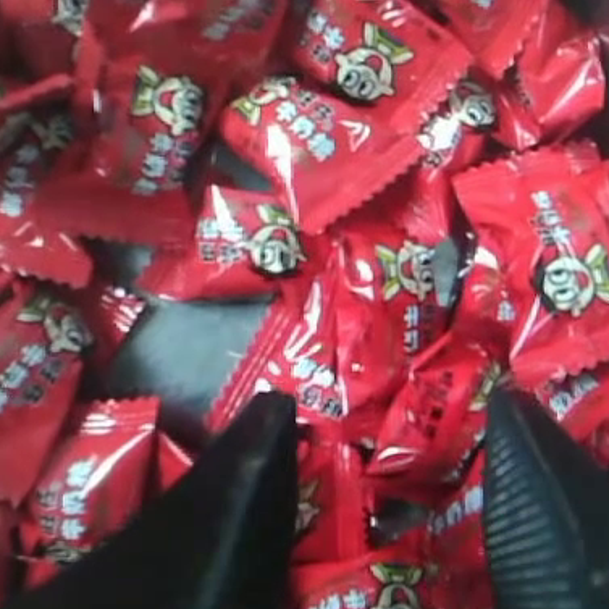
The end-effector-frame vertical offset from the gripper line to the candies near (x=354, y=75) comes out to 4.8 centimetres up.
Right now, the candy near (x=433, y=422) is 2.6 centimetres from the gripper tips.
The remaining forward travel before the fingers are even with the candies near (x=354, y=75) is 5.0 centimetres.
